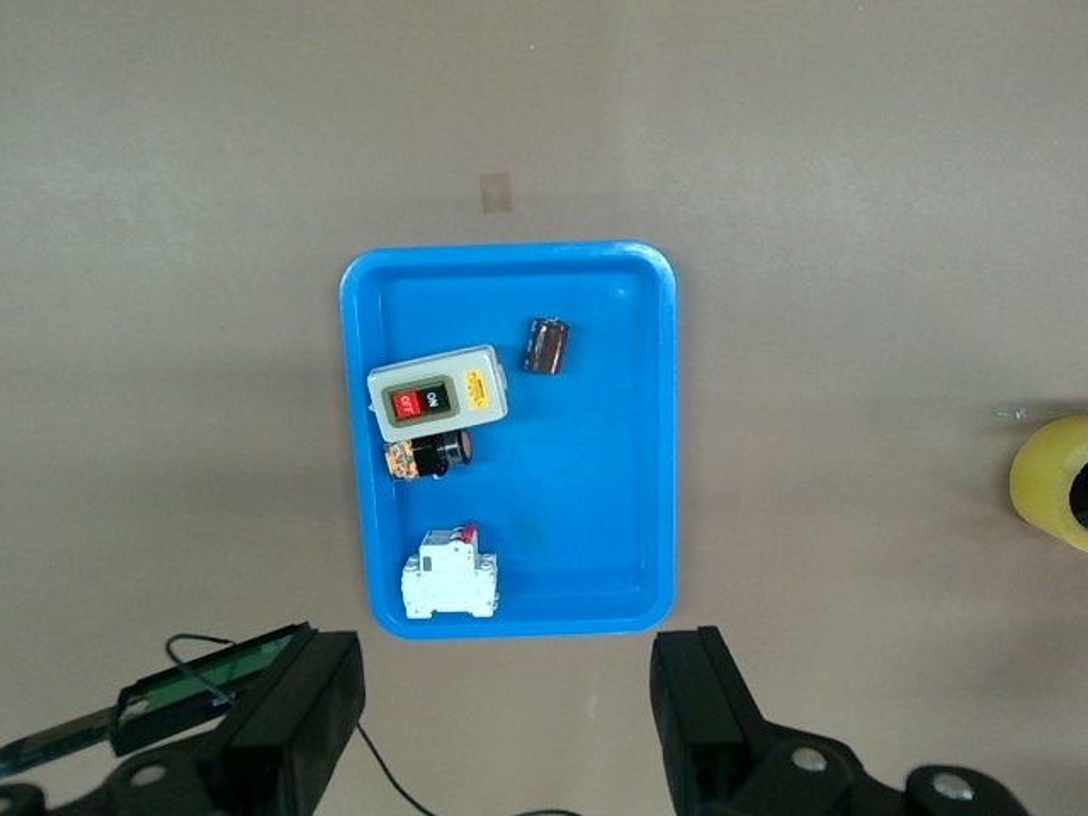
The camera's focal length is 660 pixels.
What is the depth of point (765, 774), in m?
0.10
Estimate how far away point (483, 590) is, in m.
0.56
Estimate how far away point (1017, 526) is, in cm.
59.2
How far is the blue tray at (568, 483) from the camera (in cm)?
55.6
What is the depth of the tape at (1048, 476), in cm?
56.8
